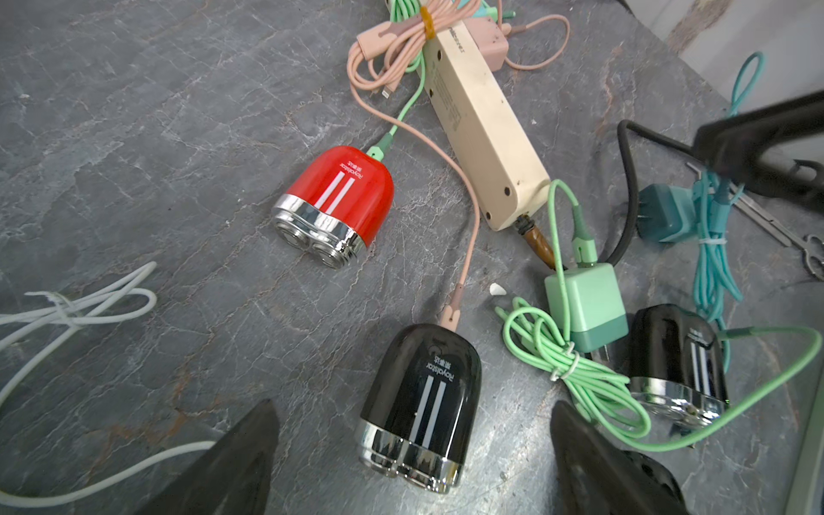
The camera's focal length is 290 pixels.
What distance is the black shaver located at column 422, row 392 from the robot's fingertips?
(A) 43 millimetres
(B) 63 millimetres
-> (A) 43 millimetres
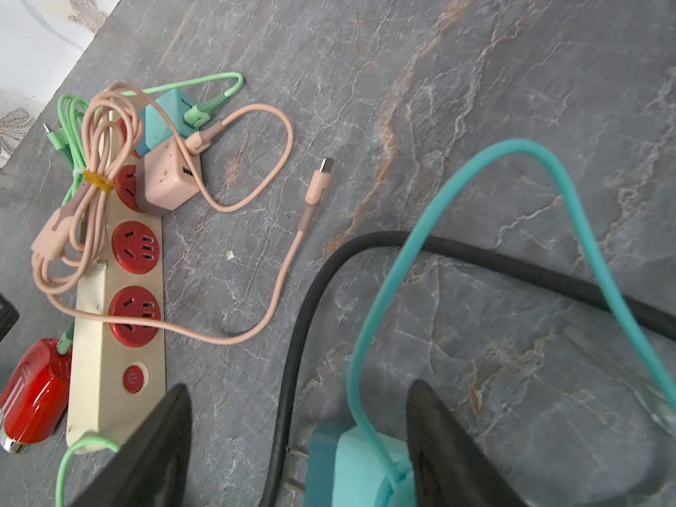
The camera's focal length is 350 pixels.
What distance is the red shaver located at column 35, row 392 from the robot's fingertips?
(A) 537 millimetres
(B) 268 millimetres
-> (B) 268 millimetres
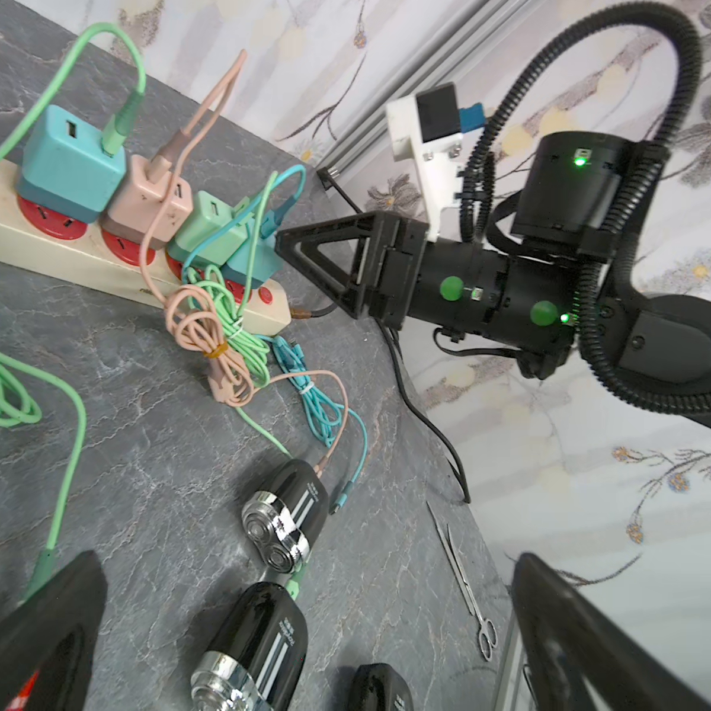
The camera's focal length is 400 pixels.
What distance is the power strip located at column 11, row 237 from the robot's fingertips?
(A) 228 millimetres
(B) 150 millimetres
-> (A) 228 millimetres
